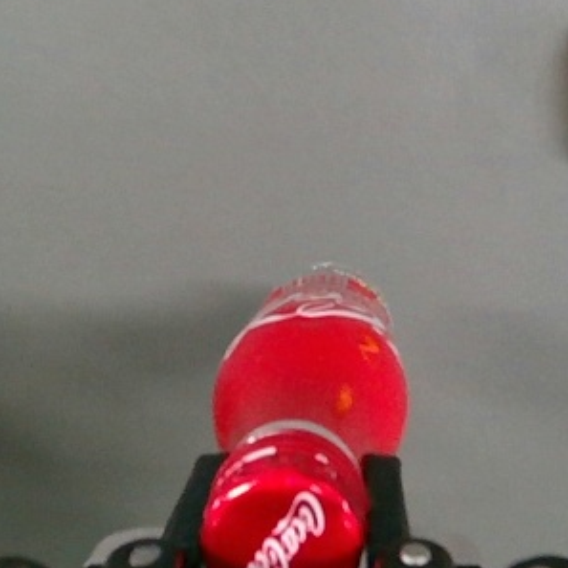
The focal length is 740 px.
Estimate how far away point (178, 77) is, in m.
0.414
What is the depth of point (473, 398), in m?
0.450
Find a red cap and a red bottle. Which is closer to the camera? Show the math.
Red cap: pixel (284, 526), depth ≈ 11.9 cm
Red bottle: pixel (310, 387), depth ≈ 16.8 cm
Depths: 11.9 < 16.8
Closer: red cap
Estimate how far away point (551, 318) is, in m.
0.440
